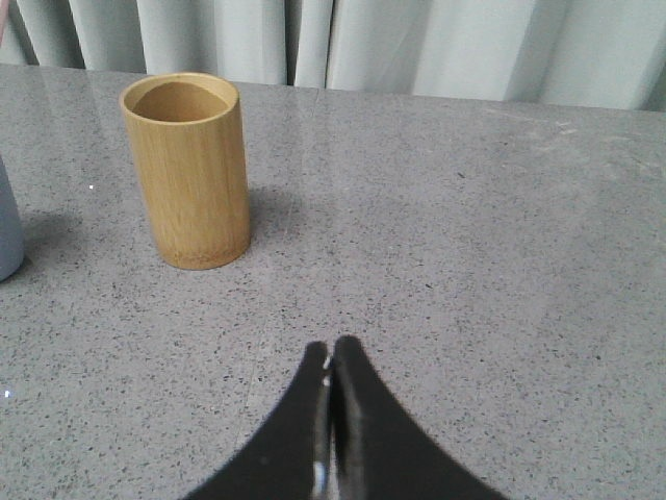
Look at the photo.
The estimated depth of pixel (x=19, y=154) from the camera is 52.2 centimeters.
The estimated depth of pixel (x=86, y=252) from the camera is 41.5 centimeters.
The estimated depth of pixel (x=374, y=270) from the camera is 41.7 centimeters.
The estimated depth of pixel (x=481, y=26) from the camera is 63.5 centimeters.
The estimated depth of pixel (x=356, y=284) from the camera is 40.3 centimeters.
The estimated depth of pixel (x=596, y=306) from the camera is 39.7 centimeters.
